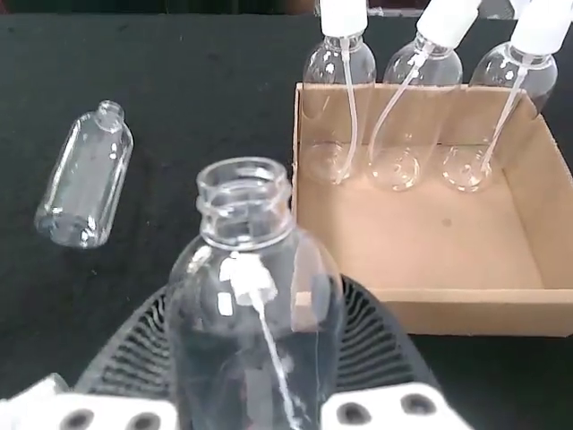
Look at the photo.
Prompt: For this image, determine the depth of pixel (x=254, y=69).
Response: 12.7 inches

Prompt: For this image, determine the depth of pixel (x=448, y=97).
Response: 8.9 inches

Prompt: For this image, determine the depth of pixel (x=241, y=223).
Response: 3.6 inches

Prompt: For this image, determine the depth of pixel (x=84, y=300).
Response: 9.3 inches

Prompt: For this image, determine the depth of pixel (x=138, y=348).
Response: 3.7 inches

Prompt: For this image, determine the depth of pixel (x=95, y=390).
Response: 3.2 inches

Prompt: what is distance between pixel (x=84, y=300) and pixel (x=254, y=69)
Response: 8.1 inches

